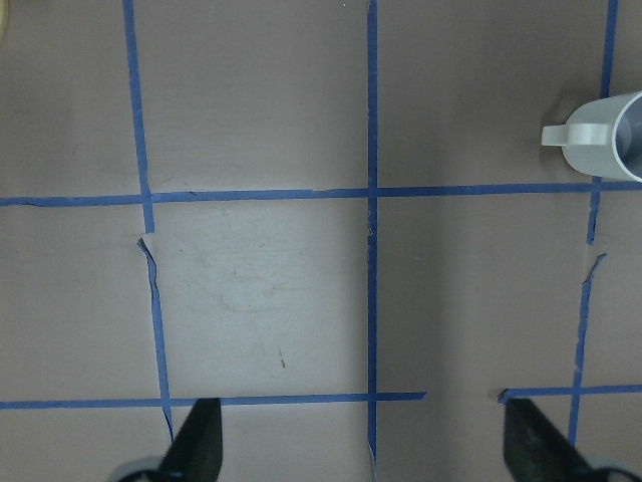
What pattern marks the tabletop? a grid of blue tape lines
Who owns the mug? I can't tell from the photo who owns it.
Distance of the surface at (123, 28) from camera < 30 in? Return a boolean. true
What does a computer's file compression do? It reduces the amount of storage space a file takes up.
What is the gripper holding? nothing
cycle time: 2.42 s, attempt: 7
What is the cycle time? The cycle time is 2.42 s.
